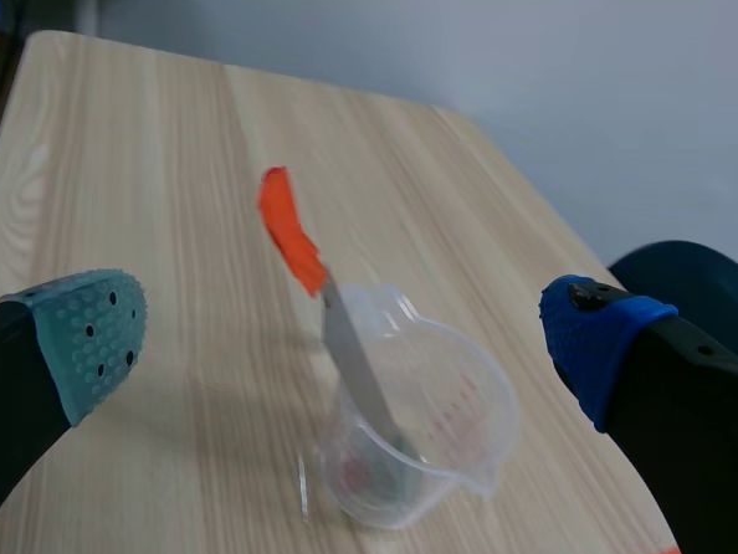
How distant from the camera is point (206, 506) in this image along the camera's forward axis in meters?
0.25

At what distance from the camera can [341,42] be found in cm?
78.1

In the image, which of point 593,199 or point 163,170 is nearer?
point 163,170

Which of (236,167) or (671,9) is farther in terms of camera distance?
(671,9)

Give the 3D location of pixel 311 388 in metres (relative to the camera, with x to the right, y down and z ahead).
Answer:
(-0.038, 0.073, 0.319)

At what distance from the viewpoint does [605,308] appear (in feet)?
0.29

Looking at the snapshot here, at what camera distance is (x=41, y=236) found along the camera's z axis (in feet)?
1.13

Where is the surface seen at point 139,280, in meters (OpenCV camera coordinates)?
(-0.159, 0.002, 0.342)

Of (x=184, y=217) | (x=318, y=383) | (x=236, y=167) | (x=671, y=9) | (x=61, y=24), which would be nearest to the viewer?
(x=318, y=383)

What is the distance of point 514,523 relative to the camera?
293mm

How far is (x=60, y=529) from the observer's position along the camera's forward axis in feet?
0.73

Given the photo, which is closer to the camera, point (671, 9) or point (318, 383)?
point (318, 383)

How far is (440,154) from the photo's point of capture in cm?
65.0

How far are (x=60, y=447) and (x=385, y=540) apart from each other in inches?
6.91

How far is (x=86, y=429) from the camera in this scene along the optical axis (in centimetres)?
25.9

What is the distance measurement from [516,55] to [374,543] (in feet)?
2.30

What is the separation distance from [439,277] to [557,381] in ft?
0.45

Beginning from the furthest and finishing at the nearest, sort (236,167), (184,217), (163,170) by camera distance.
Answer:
1. (236,167)
2. (163,170)
3. (184,217)

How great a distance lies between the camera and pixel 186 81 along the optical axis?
57.7cm

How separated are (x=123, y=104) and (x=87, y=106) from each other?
0.110 feet

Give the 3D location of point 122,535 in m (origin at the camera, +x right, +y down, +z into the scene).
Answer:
(-0.115, 0.121, 0.228)

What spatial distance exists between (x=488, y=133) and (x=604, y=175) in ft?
0.67

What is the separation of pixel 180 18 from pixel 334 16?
273mm
